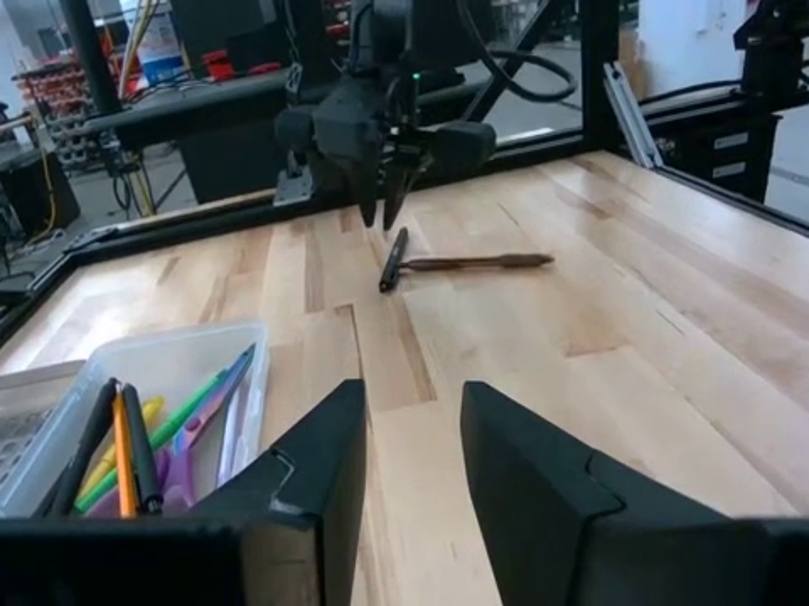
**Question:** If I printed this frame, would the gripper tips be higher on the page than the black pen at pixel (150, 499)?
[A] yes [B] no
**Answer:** A

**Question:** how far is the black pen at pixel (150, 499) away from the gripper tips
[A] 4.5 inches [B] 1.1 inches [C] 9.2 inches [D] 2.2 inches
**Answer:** C

